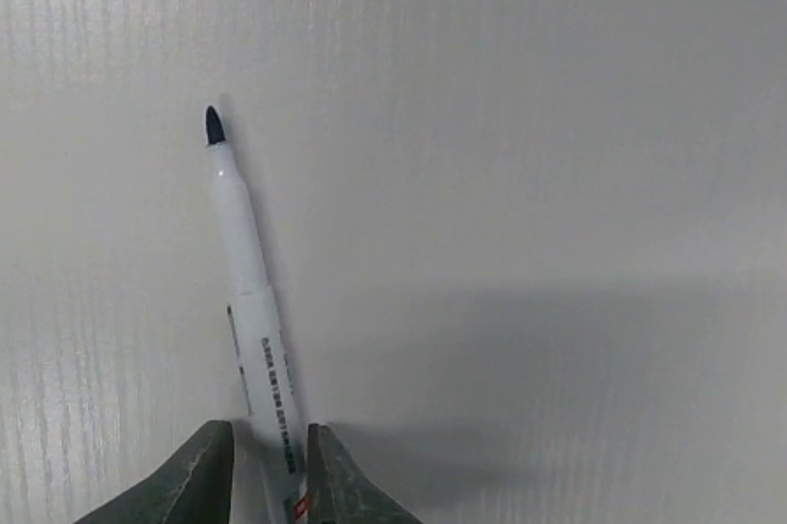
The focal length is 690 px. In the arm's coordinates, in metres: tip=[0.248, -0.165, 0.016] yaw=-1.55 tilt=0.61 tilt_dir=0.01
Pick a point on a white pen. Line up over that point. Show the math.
White pen: at (264, 366)
Where the gripper would land: (301, 440)
Error right in the picture ≈ -0.009 m
Error up in the picture ≈ 0.016 m
Picture right, in the arm's axes = (cos(yaw), sin(yaw)) = (cos(-1.55), sin(-1.55)) = (0.021, -1.000)
Picture up, in the arm's axes = (-sin(yaw), cos(yaw)) = (1.000, 0.021)
Move = error right × picture right + error up × picture up = -0.009 × (0.021, -1.000) + 0.016 × (1.000, 0.021) = (0.016, 0.009) m
Target = tip + move = (0.248, -0.165) + (0.016, 0.009) = (0.264, -0.156) m
Distance to move = √(0.016² + 0.009²) = 0.018 m
Lined up already (within 0.02 m)? 0.018 < 0.02, so yes
